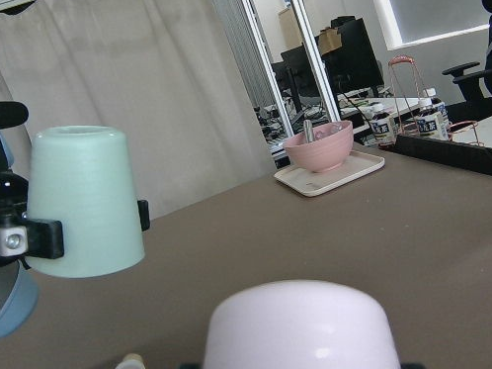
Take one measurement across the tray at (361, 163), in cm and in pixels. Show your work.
Real span ≈ 26.2 cm
Edge pixels: (286, 184), (383, 161)
Span in the image = √((383 − 286)² + (184 − 161)²) = 100 px
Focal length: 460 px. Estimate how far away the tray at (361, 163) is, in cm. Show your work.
Depth = focal length × real span ÷ span in the image = 460 × 26.2 ÷ 100 = 120.5 cm
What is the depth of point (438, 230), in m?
0.70
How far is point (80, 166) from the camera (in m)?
0.31
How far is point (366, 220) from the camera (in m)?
0.82
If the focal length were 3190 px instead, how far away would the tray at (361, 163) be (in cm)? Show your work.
Depth = focal length × real span ÷ span in the image = 3190 × 26.2 ÷ 100 = 835.8 cm
